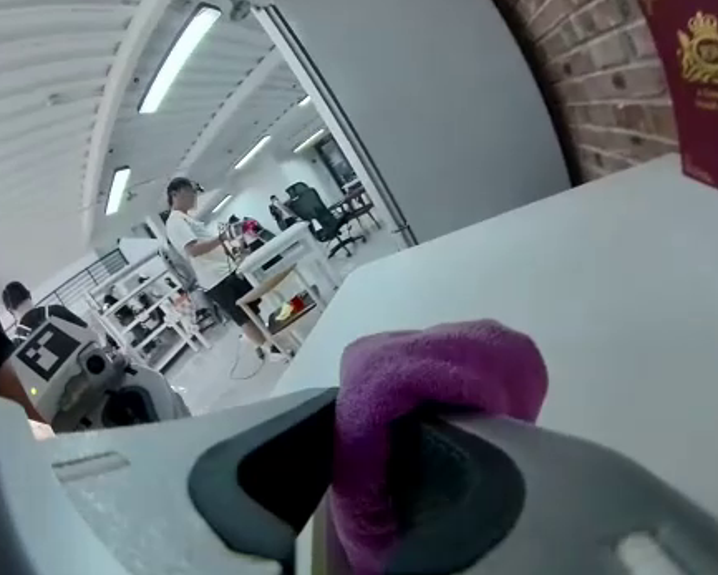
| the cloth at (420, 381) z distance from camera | 83 mm |
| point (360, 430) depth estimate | 88 mm |
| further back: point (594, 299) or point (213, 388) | point (213, 388) |
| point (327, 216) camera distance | 2969 mm |
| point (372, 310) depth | 350 mm |
